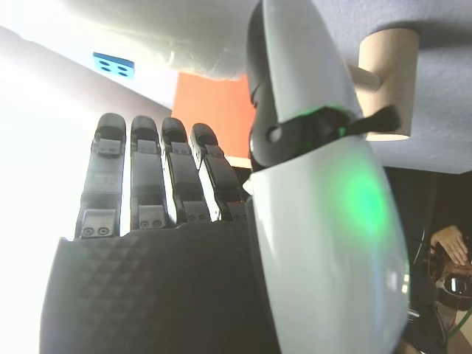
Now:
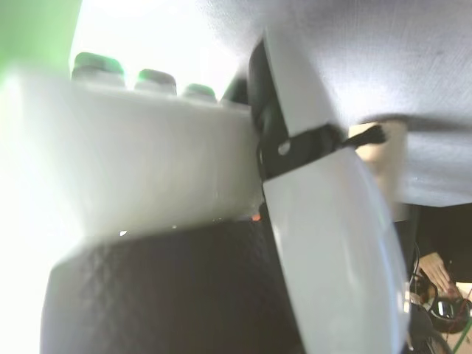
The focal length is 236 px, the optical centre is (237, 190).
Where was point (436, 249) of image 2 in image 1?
[455, 223]
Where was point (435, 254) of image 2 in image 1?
[453, 226]
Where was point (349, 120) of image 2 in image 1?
[361, 34]
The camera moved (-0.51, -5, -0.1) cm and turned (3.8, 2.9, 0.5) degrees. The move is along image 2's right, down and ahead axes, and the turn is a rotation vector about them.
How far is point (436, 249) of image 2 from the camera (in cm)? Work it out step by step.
Same point in image 1: (455, 223)
Lens distortion: too large to triangulate
Estimated depth ≈ 79.0 cm
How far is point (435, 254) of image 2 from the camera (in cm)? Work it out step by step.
Same point in image 1: (453, 226)
Lens distortion: too large to triangulate
Estimated depth ≈ 79.0 cm
